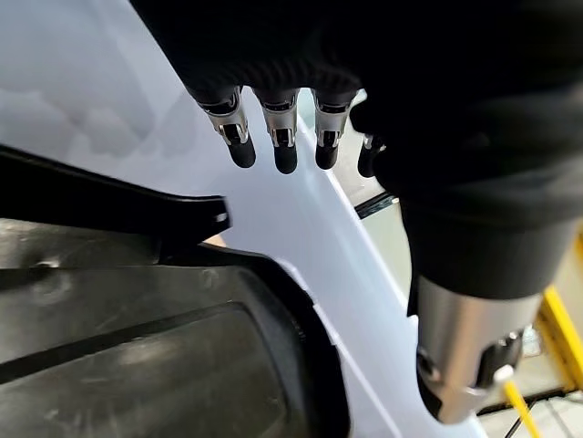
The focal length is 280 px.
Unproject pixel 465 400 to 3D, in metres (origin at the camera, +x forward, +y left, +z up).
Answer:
(0.077, -0.045, -0.044)

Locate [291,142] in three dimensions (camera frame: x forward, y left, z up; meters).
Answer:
(0.168, 0.004, 0.055)

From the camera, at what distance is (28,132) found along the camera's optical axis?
0.20 metres

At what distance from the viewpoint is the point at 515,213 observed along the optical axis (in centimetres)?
5.1

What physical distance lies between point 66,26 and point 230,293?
206mm

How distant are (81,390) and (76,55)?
0.22 metres

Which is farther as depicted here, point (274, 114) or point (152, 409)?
point (274, 114)

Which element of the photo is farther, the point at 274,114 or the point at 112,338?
the point at 274,114

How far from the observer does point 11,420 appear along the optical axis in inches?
3.02

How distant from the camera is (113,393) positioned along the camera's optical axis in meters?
0.10

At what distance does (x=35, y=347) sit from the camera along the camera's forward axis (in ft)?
0.29

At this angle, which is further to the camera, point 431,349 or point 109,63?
point 109,63

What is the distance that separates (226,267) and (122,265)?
0.06m

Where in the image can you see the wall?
(301, 228)

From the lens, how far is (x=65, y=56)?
0.19 meters

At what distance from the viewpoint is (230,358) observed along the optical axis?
5.36 inches

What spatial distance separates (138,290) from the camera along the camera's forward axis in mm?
124

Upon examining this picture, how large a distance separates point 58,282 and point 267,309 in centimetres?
10.4
